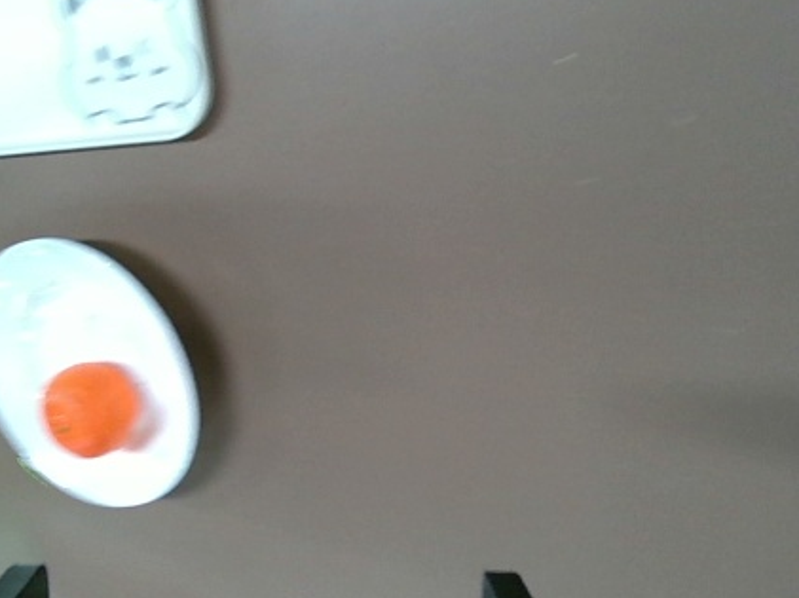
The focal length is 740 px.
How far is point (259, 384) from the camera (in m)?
0.535
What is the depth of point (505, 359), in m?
0.441
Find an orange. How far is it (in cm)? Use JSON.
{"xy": [93, 397], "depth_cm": 55.5}
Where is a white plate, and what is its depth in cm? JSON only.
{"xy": [55, 306], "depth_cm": 59.5}
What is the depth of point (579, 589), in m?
0.467
